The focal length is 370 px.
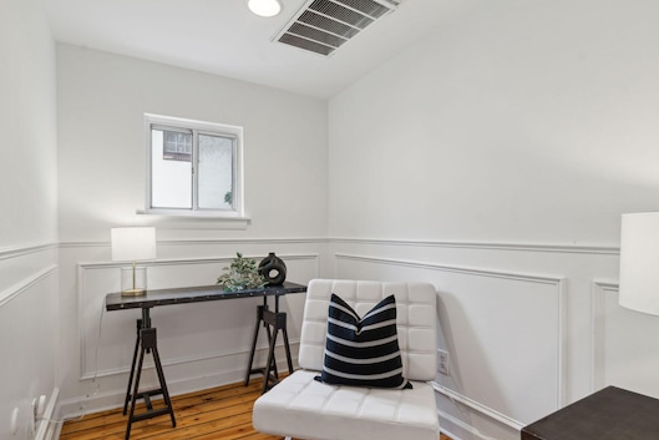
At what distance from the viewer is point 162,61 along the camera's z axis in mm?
2753

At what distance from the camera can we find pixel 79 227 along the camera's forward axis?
97.0 inches

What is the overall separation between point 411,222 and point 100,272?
84.8 inches

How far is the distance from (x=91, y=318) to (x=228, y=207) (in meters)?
1.26

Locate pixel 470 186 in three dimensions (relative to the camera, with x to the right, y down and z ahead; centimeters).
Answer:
(80, -19, 209)

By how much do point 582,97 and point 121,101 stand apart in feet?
9.12

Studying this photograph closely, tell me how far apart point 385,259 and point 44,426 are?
85.4 inches

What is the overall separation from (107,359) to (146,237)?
94 cm

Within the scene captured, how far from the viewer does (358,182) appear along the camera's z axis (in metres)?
3.05

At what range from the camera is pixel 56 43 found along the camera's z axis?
245 centimetres

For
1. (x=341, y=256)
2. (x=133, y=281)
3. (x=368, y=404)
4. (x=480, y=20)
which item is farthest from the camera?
(x=341, y=256)

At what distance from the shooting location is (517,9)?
6.16 ft

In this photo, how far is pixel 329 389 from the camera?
5.96 ft

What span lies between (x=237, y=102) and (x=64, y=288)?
185cm

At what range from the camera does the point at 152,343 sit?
7.43 ft

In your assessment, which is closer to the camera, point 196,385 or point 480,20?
point 480,20

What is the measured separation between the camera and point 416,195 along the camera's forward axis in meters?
2.45

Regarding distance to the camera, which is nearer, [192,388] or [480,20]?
[480,20]

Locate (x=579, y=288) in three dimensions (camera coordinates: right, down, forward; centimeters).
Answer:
(109, 30, 157)

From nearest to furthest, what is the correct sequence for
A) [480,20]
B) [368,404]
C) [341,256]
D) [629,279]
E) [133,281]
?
1. [629,279]
2. [368,404]
3. [480,20]
4. [133,281]
5. [341,256]

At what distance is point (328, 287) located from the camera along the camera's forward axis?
2304 mm

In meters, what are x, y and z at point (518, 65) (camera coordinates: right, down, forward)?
(0.95, -0.77, 1.87)

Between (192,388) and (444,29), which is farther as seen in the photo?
(192,388)
